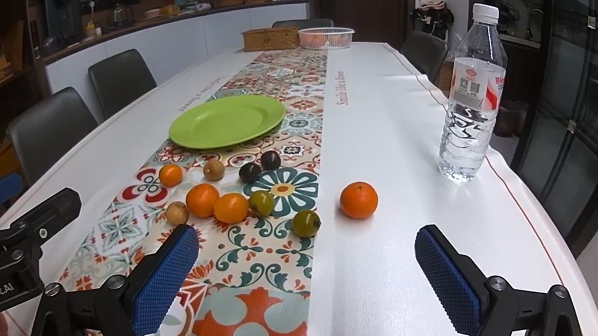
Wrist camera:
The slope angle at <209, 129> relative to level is 2 deg.
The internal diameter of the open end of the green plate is 8 inches.
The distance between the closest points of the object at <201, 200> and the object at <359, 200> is 5 inches.
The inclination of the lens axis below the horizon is 35 deg.
